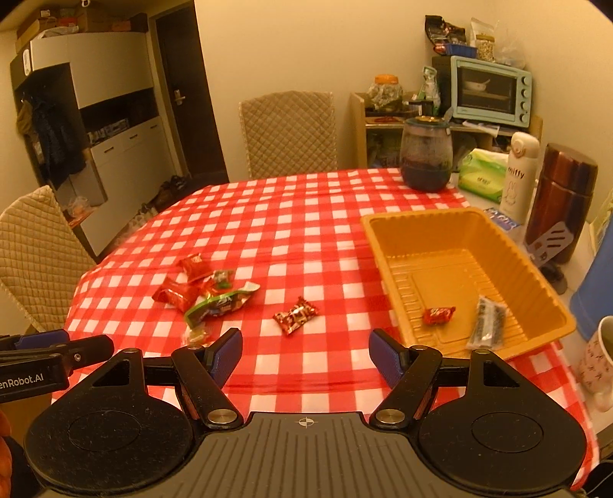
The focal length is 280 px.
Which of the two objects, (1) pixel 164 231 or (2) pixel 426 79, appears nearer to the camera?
(1) pixel 164 231

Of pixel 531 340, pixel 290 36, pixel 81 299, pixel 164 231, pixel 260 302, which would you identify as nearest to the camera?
pixel 531 340

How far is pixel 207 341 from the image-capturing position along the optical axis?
1.129 ft

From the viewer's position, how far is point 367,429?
53 mm

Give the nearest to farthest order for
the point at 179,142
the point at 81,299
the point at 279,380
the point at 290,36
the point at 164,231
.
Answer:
1. the point at 279,380
2. the point at 81,299
3. the point at 164,231
4. the point at 290,36
5. the point at 179,142

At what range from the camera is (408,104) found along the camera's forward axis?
3.323 ft

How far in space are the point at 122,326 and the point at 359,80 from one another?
4.690 ft

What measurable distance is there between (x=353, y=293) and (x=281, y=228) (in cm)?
21.8

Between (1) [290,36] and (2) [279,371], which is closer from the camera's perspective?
(2) [279,371]

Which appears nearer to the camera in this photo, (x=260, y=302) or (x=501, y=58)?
(x=260, y=302)

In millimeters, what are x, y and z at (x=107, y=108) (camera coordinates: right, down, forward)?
(-1839, -1448, 1874)

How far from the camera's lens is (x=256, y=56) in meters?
1.161

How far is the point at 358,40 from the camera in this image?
3.550ft

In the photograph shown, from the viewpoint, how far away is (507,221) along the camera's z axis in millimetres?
438

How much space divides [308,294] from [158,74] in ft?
10.865

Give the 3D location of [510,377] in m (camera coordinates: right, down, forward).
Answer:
(0.061, 0.033, 0.064)

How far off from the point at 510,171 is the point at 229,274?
0.559m

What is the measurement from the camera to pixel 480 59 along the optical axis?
83.5 centimetres

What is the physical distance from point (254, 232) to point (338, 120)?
3.561 feet

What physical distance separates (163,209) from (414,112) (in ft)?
8.113

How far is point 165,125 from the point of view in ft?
8.786

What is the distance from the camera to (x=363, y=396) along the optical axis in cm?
27.0

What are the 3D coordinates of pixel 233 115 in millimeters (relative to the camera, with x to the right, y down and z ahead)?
(-391, -806, 1363)
